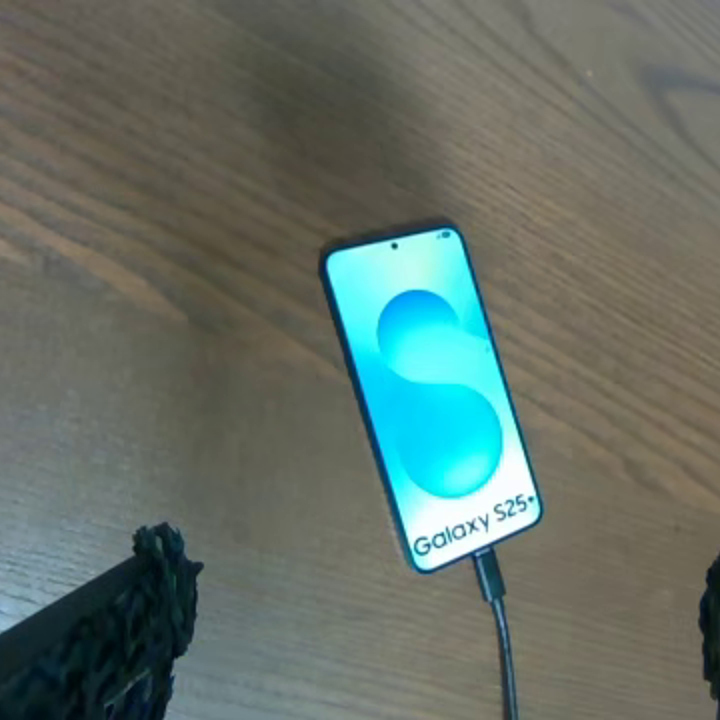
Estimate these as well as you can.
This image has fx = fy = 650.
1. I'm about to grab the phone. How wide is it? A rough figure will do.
7 cm
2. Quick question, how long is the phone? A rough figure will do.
16 cm
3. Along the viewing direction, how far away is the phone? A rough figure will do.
31 cm
